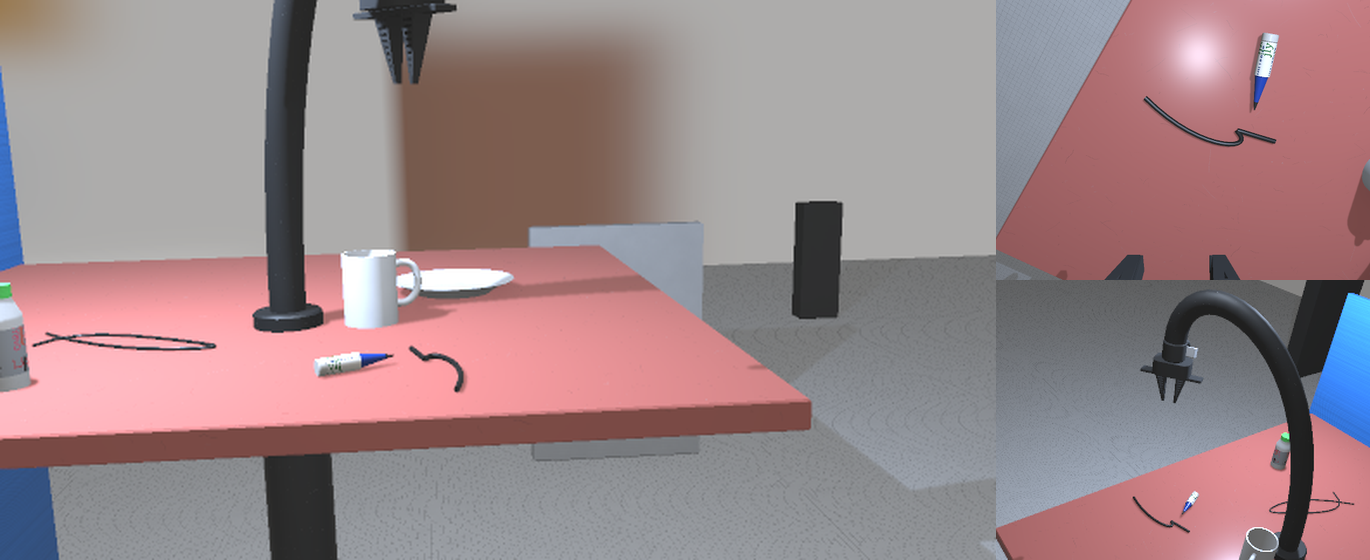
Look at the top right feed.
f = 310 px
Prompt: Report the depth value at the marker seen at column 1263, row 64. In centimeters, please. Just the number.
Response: 34.2

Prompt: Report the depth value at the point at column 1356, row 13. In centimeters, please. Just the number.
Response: 33.8

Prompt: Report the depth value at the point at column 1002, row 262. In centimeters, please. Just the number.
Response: 132.2

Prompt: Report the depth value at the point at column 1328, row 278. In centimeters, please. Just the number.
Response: 47.2

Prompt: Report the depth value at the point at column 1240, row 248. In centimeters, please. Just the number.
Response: 45.5

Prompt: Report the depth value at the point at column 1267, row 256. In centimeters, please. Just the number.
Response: 45.9

